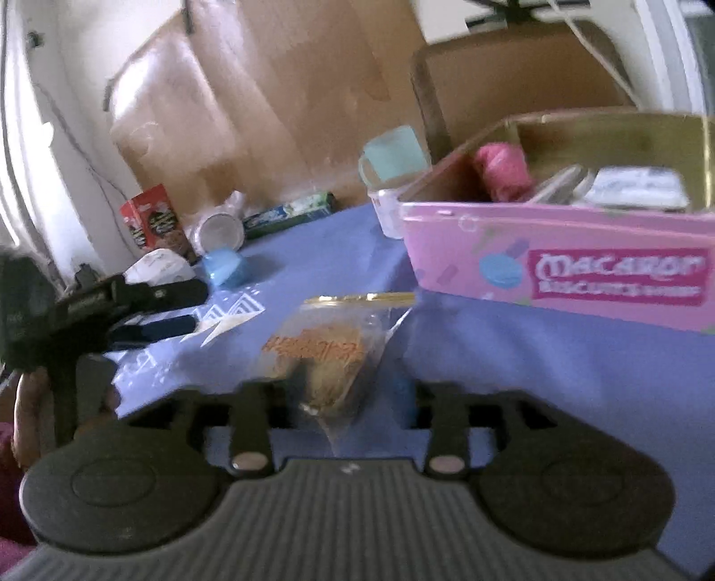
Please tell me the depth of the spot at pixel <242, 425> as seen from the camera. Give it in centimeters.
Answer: Around 6.9 centimeters.
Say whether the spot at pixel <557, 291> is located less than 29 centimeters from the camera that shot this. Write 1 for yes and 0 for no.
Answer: 1
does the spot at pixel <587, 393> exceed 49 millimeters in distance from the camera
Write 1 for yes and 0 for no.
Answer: 1
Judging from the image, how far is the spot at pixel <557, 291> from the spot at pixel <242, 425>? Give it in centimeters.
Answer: Around 18.1 centimeters, point to point.
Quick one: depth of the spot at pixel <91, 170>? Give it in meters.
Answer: 0.695 meters, roughly.
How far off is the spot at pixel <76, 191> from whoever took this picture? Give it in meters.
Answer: 0.661 meters from the camera.
